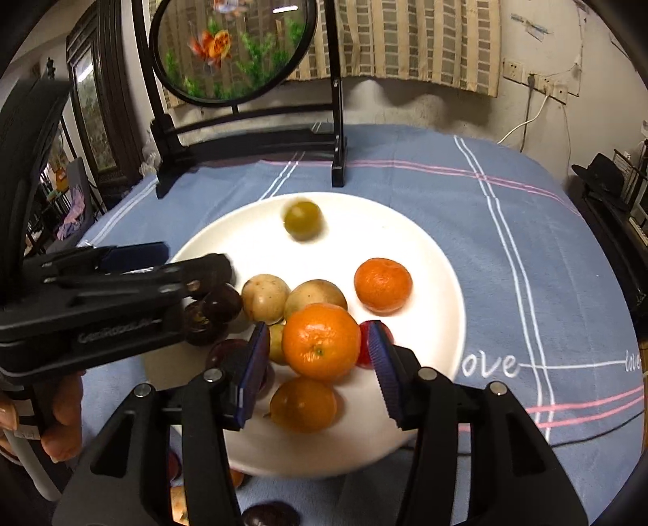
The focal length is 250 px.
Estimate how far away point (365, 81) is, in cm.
75.2
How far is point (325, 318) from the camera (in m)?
0.131
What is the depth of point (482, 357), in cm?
15.1
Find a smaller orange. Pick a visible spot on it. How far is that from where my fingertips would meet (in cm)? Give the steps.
Where the fingertips would meet: pixel (322, 332), depth ≈ 12.9 cm
Smaller orange: pixel (383, 285), depth ≈ 17.0 cm
Forward = object depth - fingertip depth = 17.0 - 12.9 = 4.1 cm
Right of the fingertips ≈ 4.2 cm
Down from the fingertips ≈ -2.1 cm
Total distance = √(forward² + right² + down²) = √(4.1² + 4.2² + (-2.1)²) = 6.2 cm
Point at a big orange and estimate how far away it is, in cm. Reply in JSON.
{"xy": [320, 341], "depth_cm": 12.4}
